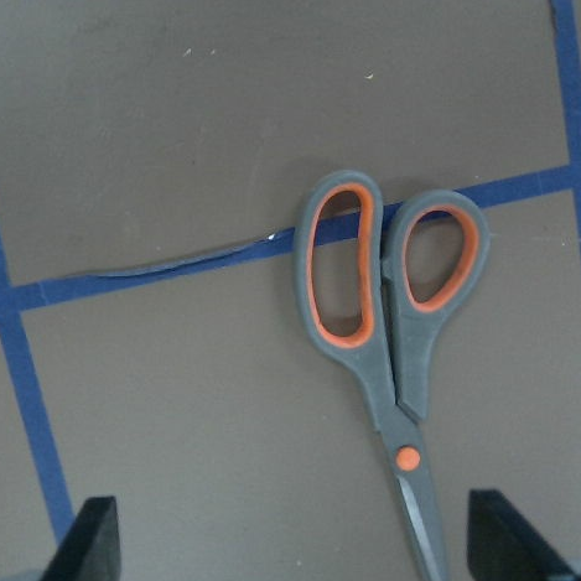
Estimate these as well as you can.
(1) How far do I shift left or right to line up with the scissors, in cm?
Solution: right 4.7
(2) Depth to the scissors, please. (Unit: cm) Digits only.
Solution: 23.9
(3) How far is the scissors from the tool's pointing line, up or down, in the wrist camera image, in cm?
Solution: up 2.0
